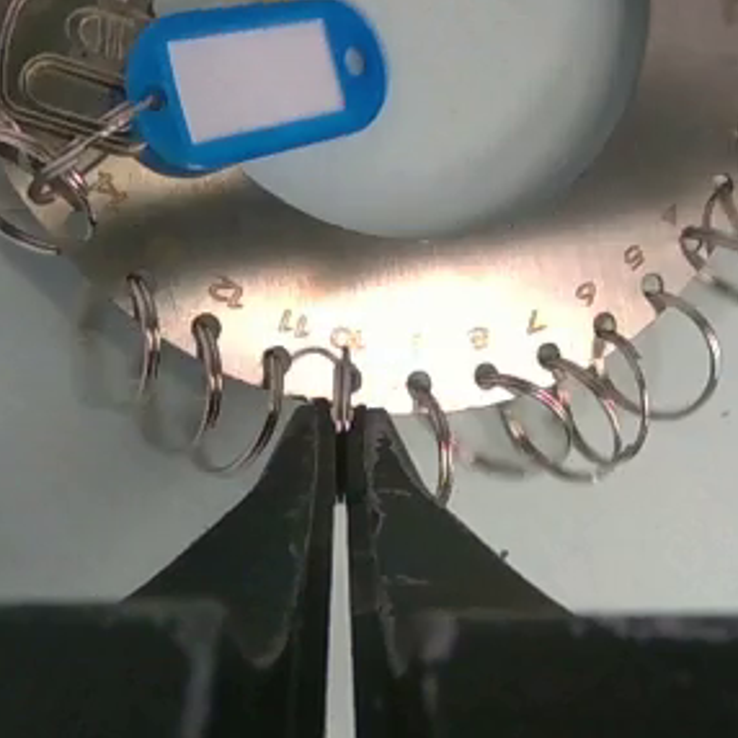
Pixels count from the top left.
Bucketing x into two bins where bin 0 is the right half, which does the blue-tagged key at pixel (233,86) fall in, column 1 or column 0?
column 1
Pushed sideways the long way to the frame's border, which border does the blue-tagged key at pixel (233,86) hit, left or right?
right
